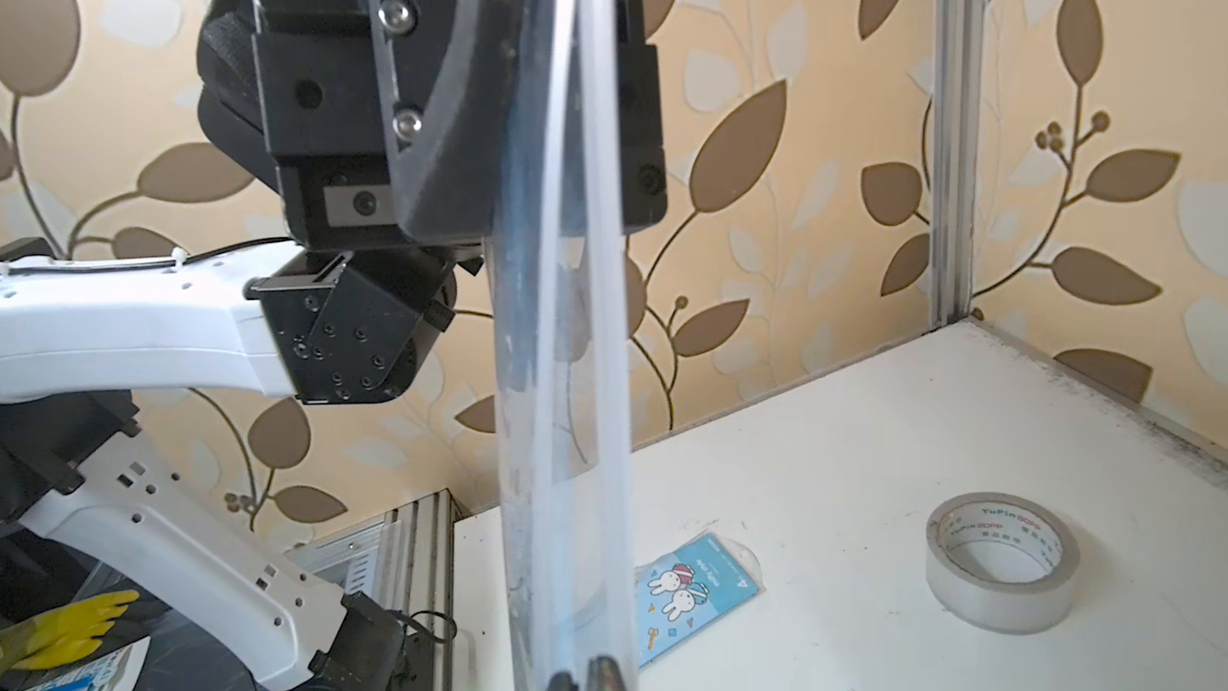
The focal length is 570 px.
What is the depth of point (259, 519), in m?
0.790
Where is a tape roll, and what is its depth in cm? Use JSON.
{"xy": [985, 521], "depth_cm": 47.7}
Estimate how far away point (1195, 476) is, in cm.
47.6
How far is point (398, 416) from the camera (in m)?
0.740
